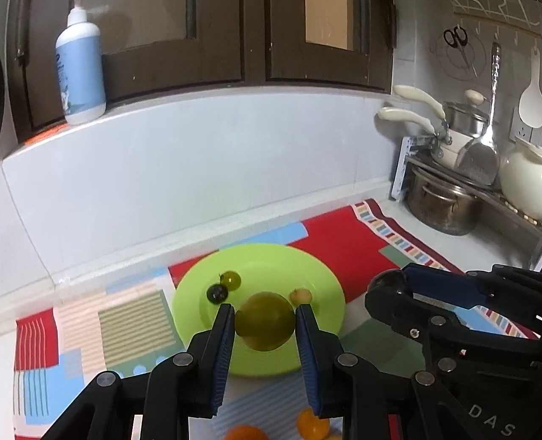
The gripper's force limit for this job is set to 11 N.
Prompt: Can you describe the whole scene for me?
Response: A black gripper holds a round, brownish-yellow object above a green plate with a few small round items on it. The plate sits on a colourful patchwork cloth, with orange round items near the bottom of the view. Behind it are a white wall panel, dark cabinets, a white and blue bottle, and a rack with pots and utensils.

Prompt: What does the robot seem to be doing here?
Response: It seems to be moving a round, fruit-like object to or from the green plate.

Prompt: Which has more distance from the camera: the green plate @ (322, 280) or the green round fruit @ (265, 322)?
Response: green plate

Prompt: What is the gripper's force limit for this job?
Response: The gripper's force limit is 11 N.

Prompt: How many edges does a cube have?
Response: A cube has twelve edges.

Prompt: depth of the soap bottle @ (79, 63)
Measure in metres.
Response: 0.194

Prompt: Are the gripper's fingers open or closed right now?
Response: Closed around a round object

